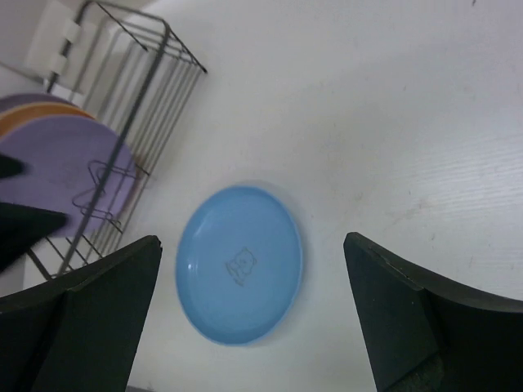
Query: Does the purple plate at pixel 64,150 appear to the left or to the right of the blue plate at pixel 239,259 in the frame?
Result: Left
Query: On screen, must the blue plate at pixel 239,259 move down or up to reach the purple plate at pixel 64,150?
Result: Up
